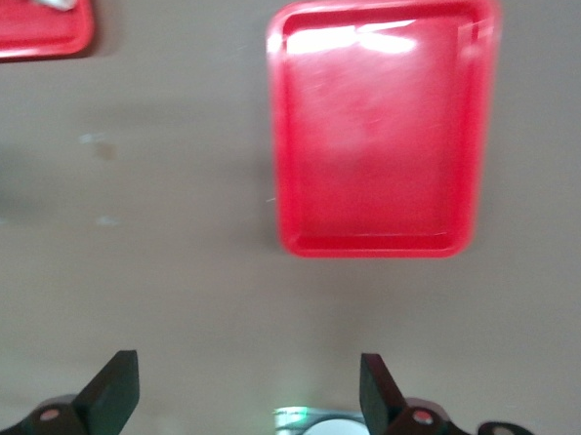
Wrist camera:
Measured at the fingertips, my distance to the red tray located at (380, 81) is 0.431 metres.
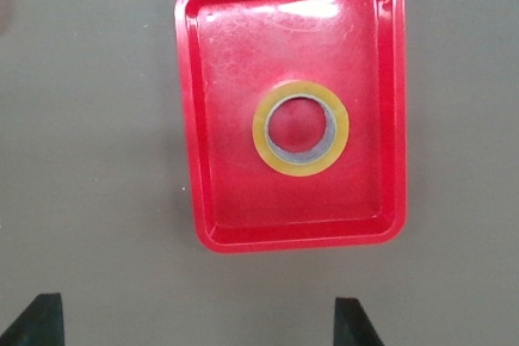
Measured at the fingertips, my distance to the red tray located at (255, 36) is 0.443 metres.
